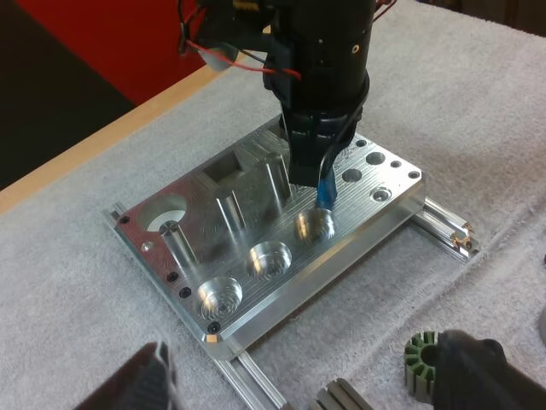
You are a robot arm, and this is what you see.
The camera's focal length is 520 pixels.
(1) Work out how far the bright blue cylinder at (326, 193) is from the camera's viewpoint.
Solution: ~44.8 cm
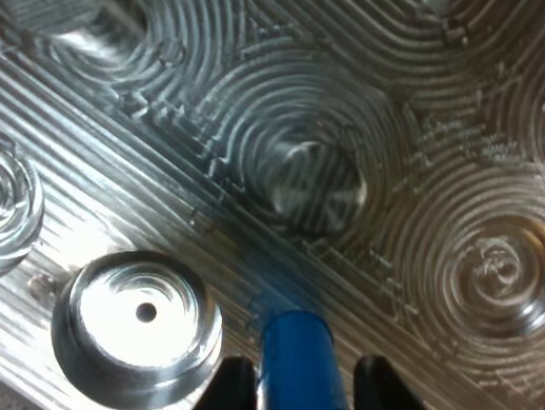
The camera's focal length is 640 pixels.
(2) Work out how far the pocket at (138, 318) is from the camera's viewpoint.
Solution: ~15.4 cm
